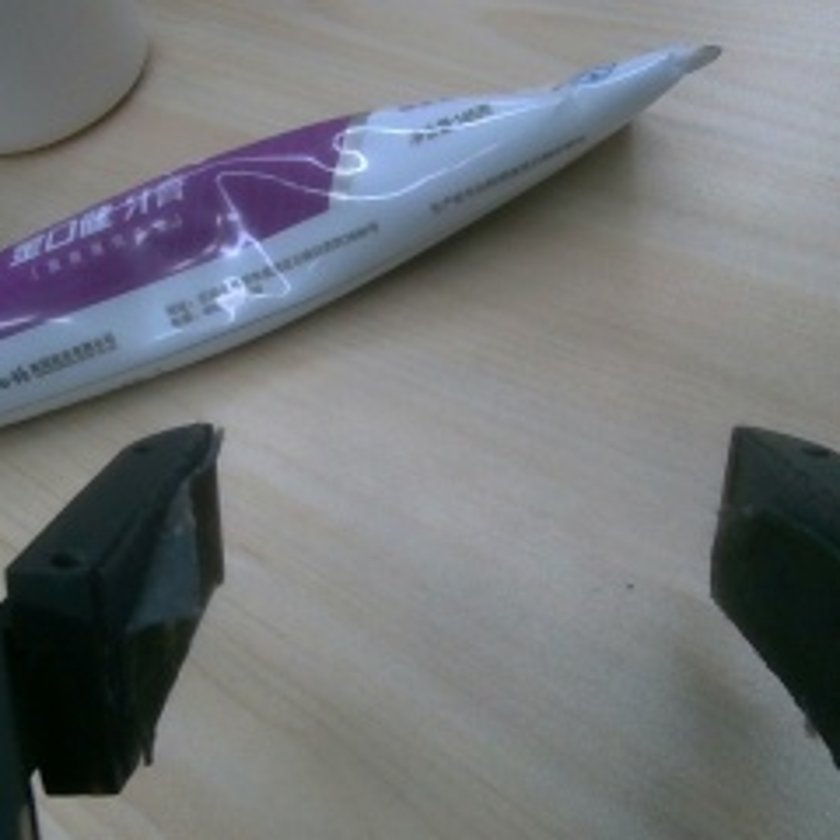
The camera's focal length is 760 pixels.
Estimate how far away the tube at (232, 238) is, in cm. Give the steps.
Real span ≈ 3.6 cm
Edge pixels: (200, 163), (271, 330)
Span in pixels = √((271 - 200)² + (330 - 163)²) = 181 px
Depth = focal length × real span / span in pixels = 760 × 3.6 / 181 = 15.1 cm
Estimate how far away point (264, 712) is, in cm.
12.5
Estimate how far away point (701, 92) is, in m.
0.180
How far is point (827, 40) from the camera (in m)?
0.181
